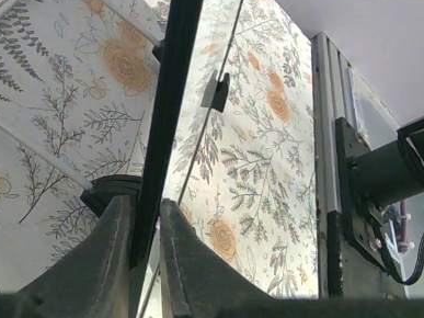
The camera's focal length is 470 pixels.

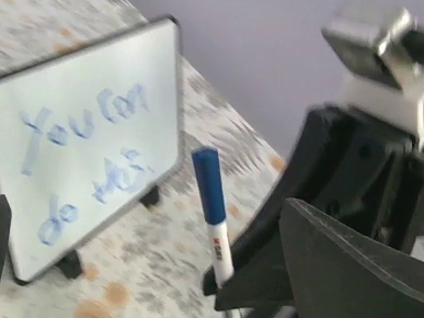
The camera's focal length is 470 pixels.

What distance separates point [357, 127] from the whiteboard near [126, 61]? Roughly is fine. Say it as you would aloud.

Thirty-one centimetres.

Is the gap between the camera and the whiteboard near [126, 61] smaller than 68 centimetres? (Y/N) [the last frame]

Y.

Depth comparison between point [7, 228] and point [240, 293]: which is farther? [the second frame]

Point [240, 293].

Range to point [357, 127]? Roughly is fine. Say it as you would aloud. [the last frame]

Twenty-five centimetres.

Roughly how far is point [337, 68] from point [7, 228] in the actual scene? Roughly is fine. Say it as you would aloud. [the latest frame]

Seventy-seven centimetres.

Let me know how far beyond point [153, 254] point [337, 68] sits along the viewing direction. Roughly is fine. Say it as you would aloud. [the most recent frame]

Twenty-six centimetres.

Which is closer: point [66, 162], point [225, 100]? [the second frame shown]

Point [66, 162].

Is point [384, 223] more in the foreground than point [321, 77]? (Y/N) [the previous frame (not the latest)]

Y.

